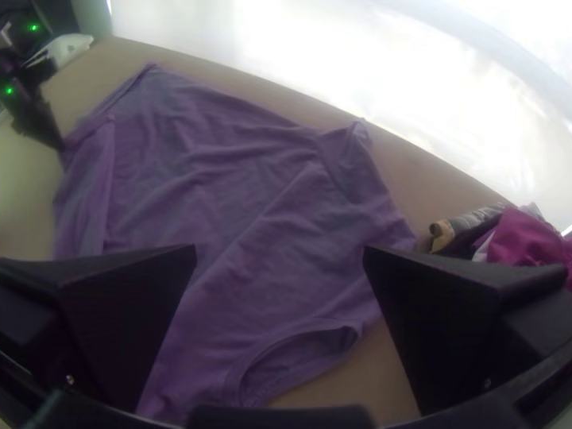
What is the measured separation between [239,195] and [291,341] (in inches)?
7.36

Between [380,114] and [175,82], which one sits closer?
[175,82]

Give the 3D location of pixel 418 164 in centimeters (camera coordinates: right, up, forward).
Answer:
(20.9, 7.5, 39.0)

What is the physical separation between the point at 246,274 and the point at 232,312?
0.149 ft

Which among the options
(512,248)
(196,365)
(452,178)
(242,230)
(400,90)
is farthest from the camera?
(400,90)

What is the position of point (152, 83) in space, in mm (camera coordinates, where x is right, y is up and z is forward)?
(-264, 252, 446)

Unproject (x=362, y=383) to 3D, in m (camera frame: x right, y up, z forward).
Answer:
(0.082, -0.185, 0.246)

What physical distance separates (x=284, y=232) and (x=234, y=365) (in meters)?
0.162

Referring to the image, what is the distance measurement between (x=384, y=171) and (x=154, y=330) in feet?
1.204

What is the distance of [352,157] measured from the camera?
38.3cm

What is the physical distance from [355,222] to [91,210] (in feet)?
1.176

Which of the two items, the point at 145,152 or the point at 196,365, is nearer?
the point at 196,365

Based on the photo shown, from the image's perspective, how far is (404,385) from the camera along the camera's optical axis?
24.3cm

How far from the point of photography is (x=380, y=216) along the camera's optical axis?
33.8cm

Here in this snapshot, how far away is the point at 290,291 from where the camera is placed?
29.1 cm

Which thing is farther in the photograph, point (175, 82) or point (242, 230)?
point (175, 82)

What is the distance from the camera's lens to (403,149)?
0.402 metres

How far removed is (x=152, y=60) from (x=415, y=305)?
2.139 feet

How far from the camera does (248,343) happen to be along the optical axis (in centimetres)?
26.0

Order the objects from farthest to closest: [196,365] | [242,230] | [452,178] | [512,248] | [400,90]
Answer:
1. [400,90]
2. [452,178]
3. [242,230]
4. [196,365]
5. [512,248]

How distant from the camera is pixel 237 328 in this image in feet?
0.877

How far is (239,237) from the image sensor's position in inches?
12.26

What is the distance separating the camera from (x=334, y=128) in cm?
41.0
